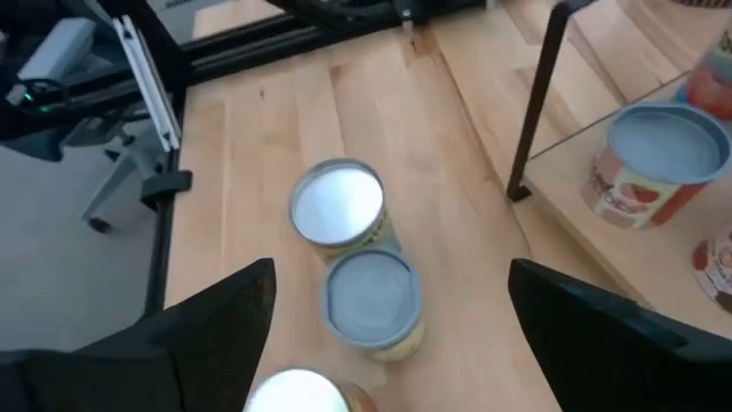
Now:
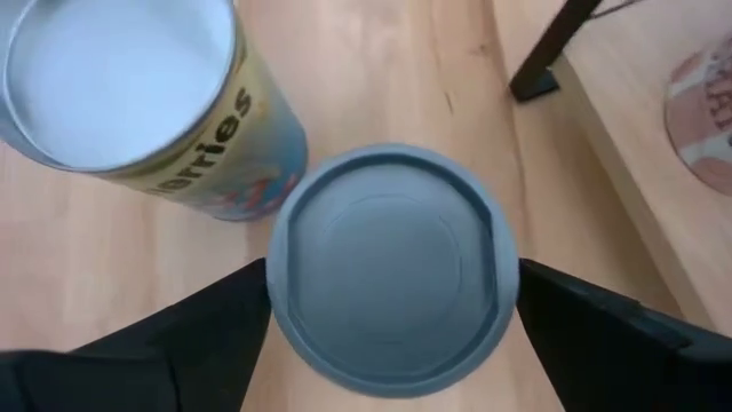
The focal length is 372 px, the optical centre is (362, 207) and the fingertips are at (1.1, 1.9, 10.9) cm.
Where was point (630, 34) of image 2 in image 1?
[555, 163]
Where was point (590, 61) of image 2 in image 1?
[540, 178]
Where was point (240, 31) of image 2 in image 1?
[382, 194]
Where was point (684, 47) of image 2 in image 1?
[581, 165]
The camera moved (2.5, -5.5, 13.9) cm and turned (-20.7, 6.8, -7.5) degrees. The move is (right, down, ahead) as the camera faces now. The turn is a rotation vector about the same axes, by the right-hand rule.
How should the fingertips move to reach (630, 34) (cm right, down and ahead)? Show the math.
Same point in image 1: (555, 163)
Lens distortion: small
Without the rotation = (555, 163) rotated by (20.7, -6.8, 7.5) degrees = (531, 47)
Shift in x = 531 - 630 = -99 px
Pixels from centre = 531 - 362 = 169 px
Depth = (focal length * move right - pixels from centre * move ahead) / shift = (372 * 2.5 - 169 * 13.9) / (-99) = (930 - 2349.1) / (-99) = -1419.1 / (-99) = 14.3 cm
Right of the camera: about 10.5 cm
Down from the camera: about -6.7 cm
Offset = (right, down, depth) - fingertips = (10.5, -6.7, 14.3) - (1.1, 1.9, 10.9) = (9.4, -8.6, 3.4) cm
Is that point where the fingertips would close? no
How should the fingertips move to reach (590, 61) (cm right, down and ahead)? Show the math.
Same point in image 1: (540, 178)
Lens distortion: small
Without the rotation = (540, 178) rotated by (20.7, -6.8, 7.5) degrees = (512, 61)
Shift in x = 512 - 590 = -78 px
Pixels from centre = 512 - 362 = 150 px
Depth = (focal length * move right - pixels from centre * move ahead) / shift = (372 * 2.5 - 150 * 13.9) / (-78) = (930 - 2085) / (-78) = -1155 / (-78) = 14.8 cm
Right of the camera: about 9.3 cm
Down from the camera: about -5.9 cm
Offset = (right, down, depth) - fingertips = (9.3, -5.9, 14.8) - (1.1, 1.9, 10.9) = (8.2, -7.8, 3.9) cm
Is that point where the fingertips would close? no
